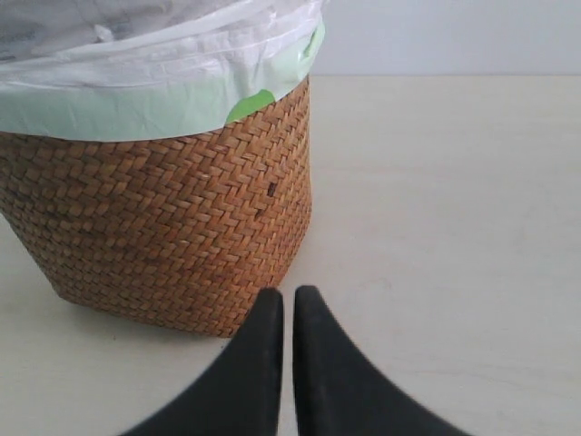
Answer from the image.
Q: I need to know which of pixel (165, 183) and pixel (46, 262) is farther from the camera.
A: pixel (46, 262)
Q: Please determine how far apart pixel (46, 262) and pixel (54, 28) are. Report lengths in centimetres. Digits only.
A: 15.9
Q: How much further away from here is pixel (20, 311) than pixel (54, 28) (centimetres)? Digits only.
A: 15.6
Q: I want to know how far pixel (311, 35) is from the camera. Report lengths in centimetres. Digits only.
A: 25.2
